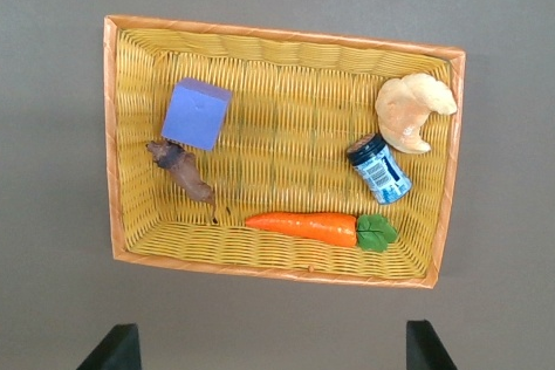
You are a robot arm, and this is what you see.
In the real world, the longest dimension of the can is about 3.3 inches.
Measured in 3D, the distance from the purple cube at 199,103 to the can at 370,156 is 7.9 inches.
A gripper closing on the purple cube needs an opening of about 2.3 inches.
